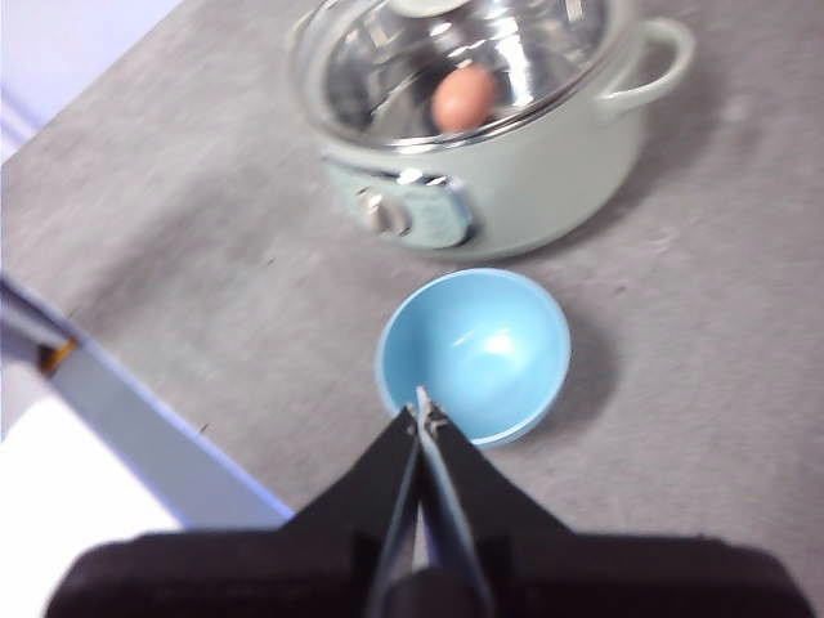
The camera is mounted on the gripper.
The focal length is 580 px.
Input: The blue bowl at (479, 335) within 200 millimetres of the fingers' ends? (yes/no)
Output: No
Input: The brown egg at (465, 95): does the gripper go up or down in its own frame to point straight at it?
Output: up
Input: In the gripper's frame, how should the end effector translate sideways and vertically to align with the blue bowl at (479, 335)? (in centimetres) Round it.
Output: 4 right, 9 down
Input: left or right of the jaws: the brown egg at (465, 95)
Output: right
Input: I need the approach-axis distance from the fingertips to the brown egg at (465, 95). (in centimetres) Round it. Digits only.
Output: 35
